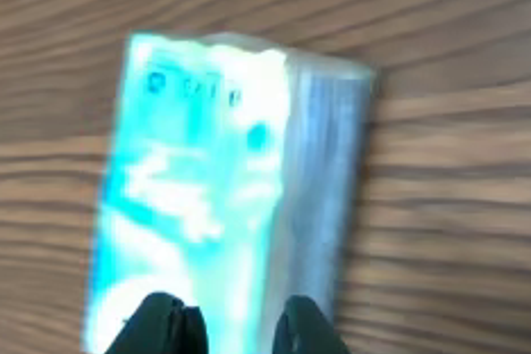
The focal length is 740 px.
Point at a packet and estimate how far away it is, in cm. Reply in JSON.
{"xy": [214, 196], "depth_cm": 14.1}
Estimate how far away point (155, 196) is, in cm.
15.2
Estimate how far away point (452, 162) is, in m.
0.137
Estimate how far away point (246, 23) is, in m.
0.178
